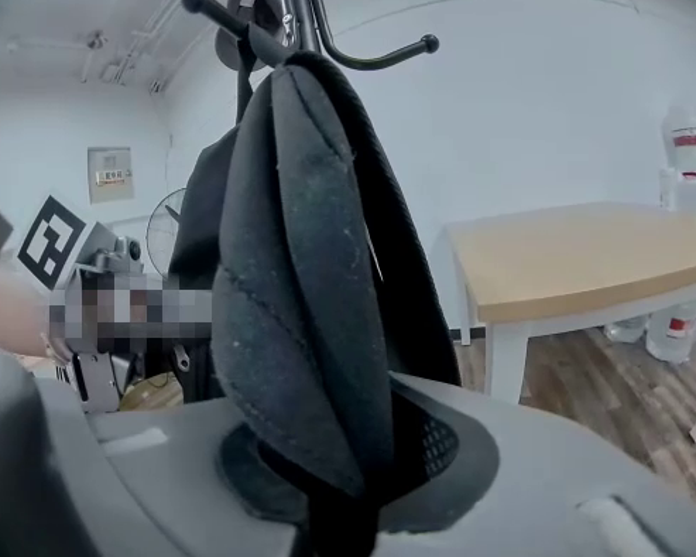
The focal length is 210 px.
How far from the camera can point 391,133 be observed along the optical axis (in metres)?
0.999

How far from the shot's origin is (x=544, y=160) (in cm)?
73.5

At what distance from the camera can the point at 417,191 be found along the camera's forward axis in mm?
1057

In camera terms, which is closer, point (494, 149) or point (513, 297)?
point (513, 297)

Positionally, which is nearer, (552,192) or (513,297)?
(513,297)

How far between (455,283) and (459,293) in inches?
2.42

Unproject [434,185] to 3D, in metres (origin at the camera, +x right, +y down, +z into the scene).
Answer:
(0.452, -0.489, 1.012)

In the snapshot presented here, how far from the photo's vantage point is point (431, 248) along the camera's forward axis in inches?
44.26

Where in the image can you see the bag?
(300,296)

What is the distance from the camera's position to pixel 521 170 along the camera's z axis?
805mm

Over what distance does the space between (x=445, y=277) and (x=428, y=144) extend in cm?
73.7

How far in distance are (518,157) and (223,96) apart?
2.159 metres

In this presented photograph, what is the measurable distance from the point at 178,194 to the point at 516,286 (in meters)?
1.870

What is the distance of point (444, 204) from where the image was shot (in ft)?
3.358

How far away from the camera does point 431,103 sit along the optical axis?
86.6cm

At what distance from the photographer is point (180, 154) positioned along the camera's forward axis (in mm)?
1686

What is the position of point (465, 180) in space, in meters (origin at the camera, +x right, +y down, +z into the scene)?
(0.600, -0.505, 0.939)
